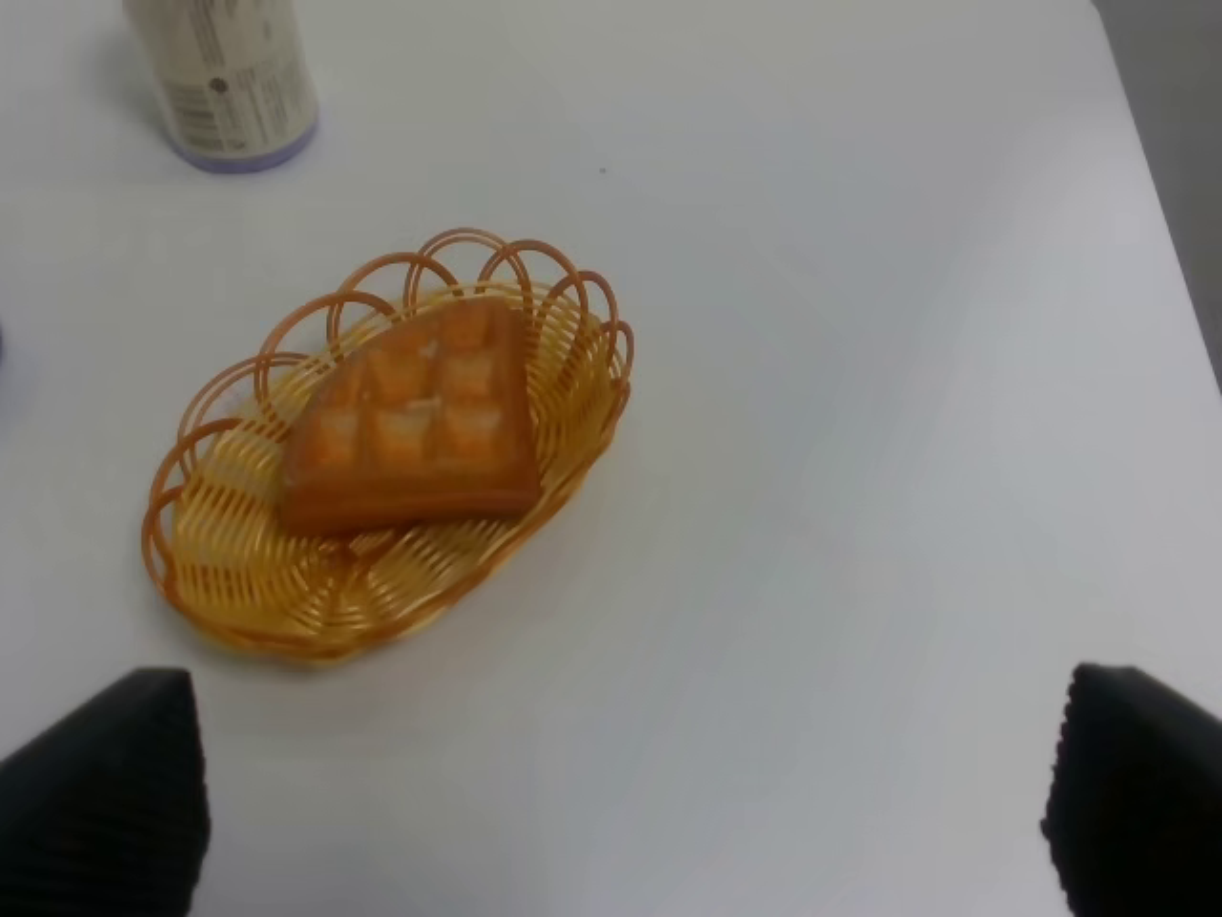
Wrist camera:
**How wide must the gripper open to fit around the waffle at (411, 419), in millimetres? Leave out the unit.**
76

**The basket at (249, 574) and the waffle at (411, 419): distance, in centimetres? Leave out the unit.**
7.3

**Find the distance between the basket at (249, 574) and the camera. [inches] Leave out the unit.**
14.9

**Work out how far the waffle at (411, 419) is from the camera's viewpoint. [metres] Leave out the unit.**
0.373

